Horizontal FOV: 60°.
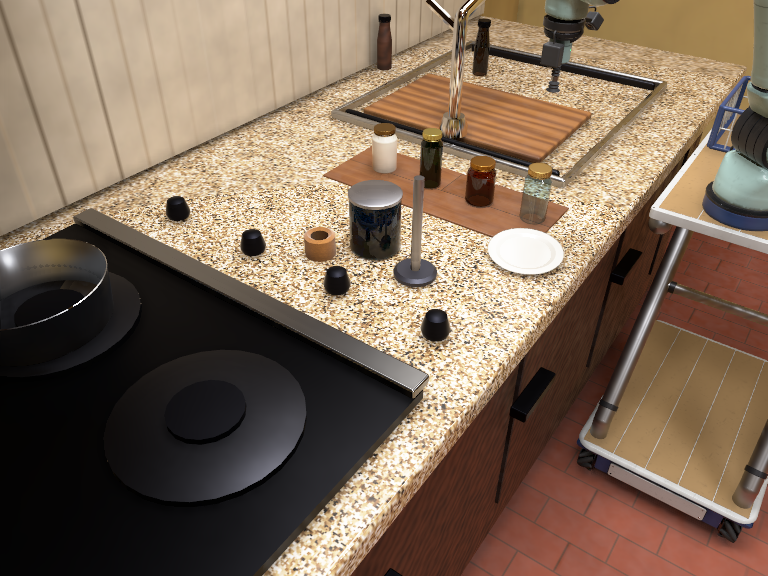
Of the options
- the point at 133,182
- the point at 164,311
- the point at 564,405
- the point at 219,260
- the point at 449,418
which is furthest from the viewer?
the point at 564,405

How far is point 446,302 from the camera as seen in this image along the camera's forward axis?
1289 mm

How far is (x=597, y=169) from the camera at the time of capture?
173.5cm

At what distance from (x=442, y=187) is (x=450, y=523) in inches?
31.55

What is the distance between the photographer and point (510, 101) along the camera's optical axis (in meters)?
2.04

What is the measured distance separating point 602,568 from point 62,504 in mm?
1500

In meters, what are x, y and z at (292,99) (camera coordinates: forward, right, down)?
(2.064, -0.286, -0.589)

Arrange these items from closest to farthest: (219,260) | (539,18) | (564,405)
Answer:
(219,260)
(564,405)
(539,18)

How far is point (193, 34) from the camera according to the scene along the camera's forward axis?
1.67 meters

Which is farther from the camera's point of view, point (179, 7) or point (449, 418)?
point (179, 7)

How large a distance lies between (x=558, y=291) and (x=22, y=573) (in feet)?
3.29

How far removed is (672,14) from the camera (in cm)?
303.0

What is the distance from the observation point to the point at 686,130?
1.93 m

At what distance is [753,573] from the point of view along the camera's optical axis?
72.48 inches

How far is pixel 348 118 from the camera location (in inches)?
76.79

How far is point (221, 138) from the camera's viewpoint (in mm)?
1874

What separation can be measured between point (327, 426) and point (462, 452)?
1.565ft

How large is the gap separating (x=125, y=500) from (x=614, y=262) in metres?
1.56

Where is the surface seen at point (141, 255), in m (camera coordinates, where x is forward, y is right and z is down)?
(1.349, -0.495, -0.066)

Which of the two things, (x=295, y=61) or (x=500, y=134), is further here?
(x=295, y=61)

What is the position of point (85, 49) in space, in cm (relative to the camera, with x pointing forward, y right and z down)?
(145.5, -65.7, -52.5)

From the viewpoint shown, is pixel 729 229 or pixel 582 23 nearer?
pixel 582 23

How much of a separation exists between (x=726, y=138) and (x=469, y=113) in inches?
27.78
